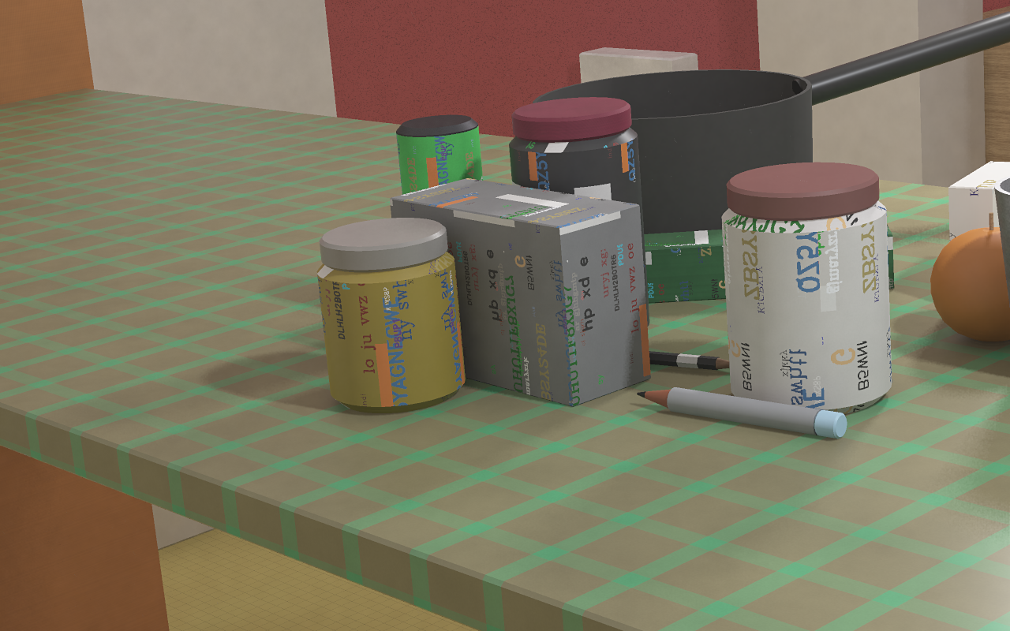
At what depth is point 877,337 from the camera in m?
1.06

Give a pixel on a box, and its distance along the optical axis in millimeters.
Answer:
(543,286), 1107 millimeters

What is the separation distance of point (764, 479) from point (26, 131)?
143.7cm

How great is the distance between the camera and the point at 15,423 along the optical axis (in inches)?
47.31

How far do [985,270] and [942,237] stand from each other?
0.937ft

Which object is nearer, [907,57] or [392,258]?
[392,258]

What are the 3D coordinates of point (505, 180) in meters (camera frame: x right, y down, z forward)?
(0.000, -0.119, 1.739)

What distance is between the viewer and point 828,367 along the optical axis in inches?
41.29

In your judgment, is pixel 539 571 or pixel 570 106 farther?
pixel 570 106

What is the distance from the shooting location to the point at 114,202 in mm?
1787

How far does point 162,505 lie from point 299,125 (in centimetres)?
106.4

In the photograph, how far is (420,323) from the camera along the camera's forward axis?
111.5 centimetres

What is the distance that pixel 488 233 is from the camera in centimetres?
113.2

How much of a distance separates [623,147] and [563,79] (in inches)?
120.24

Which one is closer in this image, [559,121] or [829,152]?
[559,121]

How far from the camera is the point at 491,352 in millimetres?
1157

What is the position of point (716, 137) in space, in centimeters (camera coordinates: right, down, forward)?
(14.2, -12.0, 132.8)

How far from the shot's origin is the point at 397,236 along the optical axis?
44.17 inches
